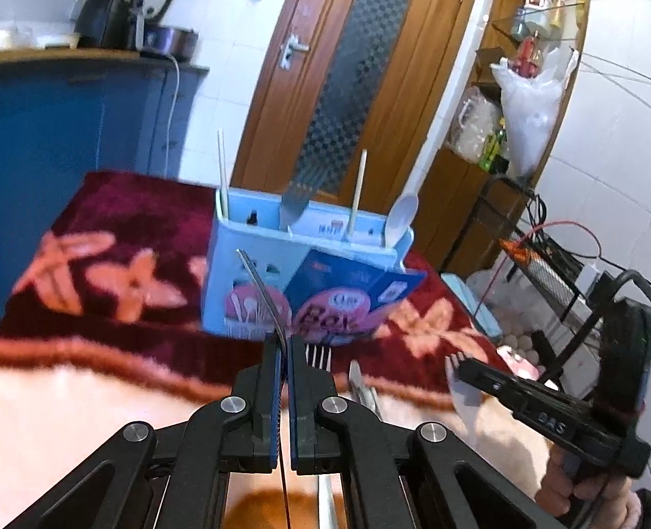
Pixel (396, 441) is at a depth of 6.9 cm.
Pixel (327, 46) is at a depth of 119.3 cm.
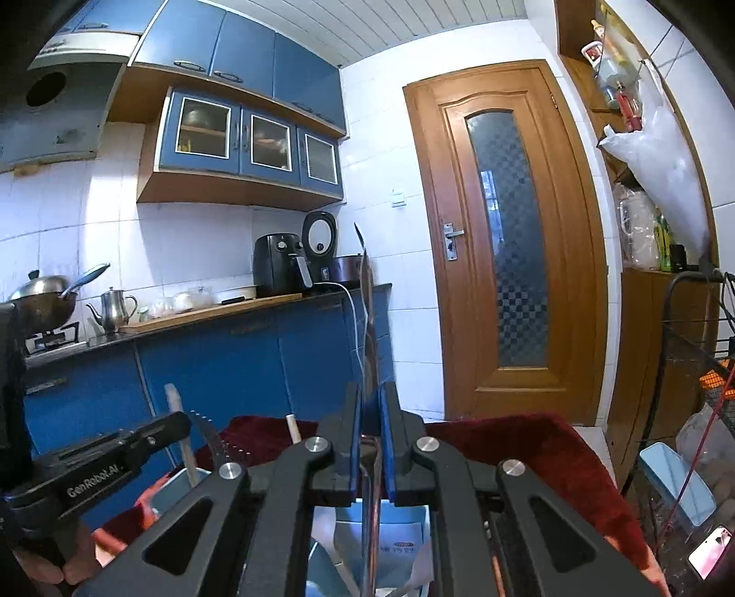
Pixel (327, 360) is at a depth of 111.0 cm.
Pixel (524, 192) is at a depth of 105.6 cm.
